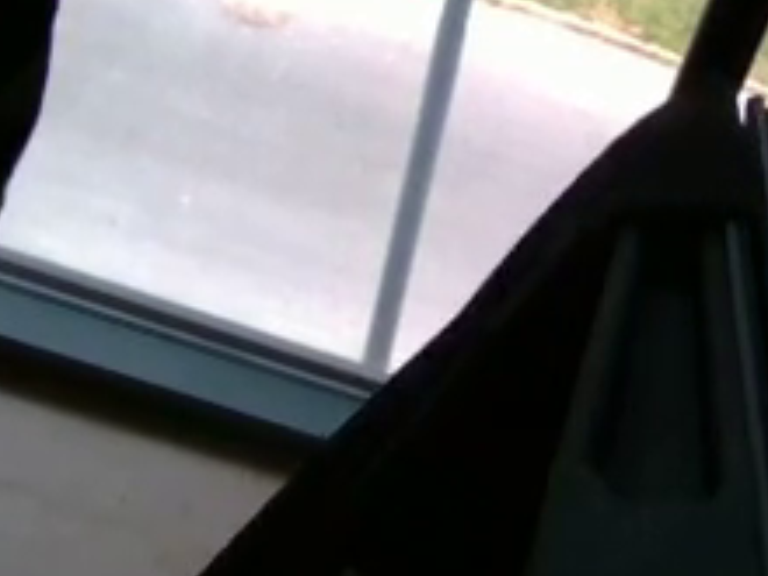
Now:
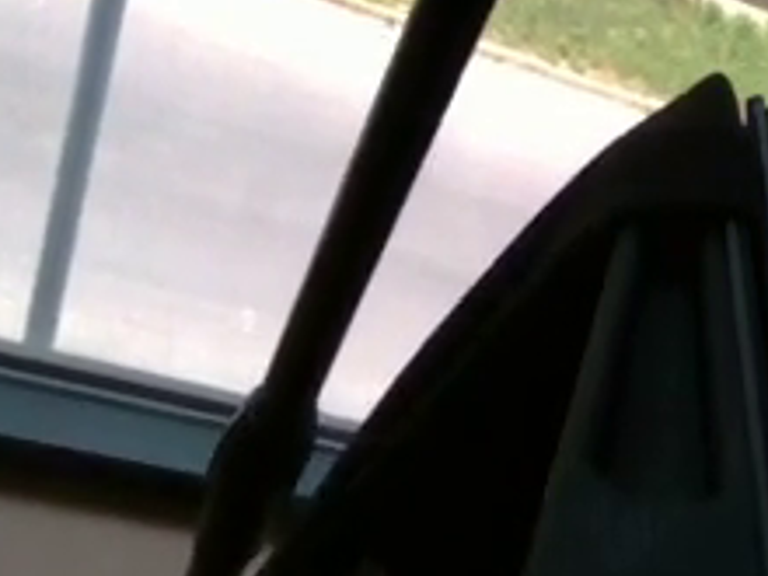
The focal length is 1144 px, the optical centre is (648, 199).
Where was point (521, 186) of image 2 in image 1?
out of view
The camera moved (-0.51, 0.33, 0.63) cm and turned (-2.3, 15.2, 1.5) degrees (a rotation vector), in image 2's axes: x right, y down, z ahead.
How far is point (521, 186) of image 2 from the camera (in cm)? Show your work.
In image 1: out of view, so can't triangulate
Depth ≈ 135.5 cm
